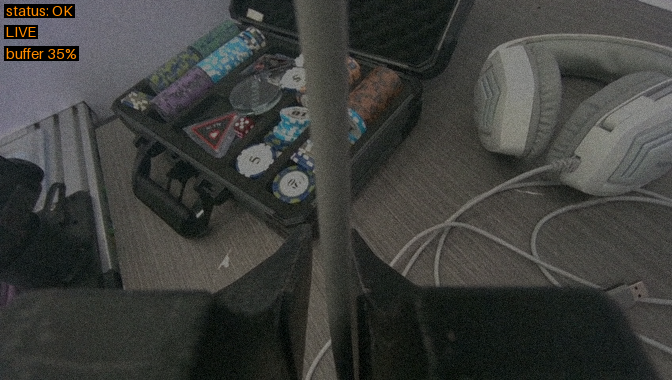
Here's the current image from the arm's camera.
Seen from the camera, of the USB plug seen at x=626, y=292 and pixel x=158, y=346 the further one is the USB plug seen at x=626, y=292.
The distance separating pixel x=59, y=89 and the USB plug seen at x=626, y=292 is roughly 72.0 centimeters.
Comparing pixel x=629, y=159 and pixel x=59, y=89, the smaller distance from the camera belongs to pixel x=629, y=159.
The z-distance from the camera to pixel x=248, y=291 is 7.9 centimeters.
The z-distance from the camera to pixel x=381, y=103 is 33.5 centimeters.
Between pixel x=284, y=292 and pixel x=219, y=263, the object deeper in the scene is pixel x=219, y=263.
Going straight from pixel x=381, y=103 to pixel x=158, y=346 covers 32.7 centimeters.
